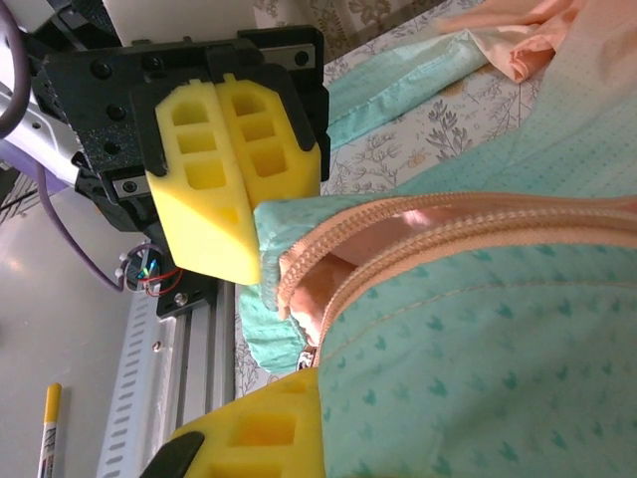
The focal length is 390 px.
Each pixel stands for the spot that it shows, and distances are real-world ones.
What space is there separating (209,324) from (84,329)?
0.625 feet

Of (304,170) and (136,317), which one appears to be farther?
(136,317)

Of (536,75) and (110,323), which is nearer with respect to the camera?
(536,75)

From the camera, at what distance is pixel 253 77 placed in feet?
0.421

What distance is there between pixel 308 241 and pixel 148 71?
0.310 ft

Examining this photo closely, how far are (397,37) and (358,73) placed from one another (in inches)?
3.07

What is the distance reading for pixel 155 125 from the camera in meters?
0.113

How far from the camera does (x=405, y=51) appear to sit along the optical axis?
1.550ft

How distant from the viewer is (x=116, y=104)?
0.137 metres

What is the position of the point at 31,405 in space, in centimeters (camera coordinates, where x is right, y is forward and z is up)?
(-31.3, 41.4, -18.0)

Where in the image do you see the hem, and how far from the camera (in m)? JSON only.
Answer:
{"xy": [438, 236], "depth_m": 0.062}

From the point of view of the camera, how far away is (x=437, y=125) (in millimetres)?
391

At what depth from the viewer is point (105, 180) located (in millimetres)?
159

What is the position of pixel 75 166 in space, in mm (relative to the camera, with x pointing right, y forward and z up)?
(-205, 321, 60)

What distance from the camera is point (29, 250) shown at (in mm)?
642

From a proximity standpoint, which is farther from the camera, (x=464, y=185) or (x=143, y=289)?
(x=143, y=289)

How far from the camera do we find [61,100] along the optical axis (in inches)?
5.11

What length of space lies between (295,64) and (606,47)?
10.86 inches
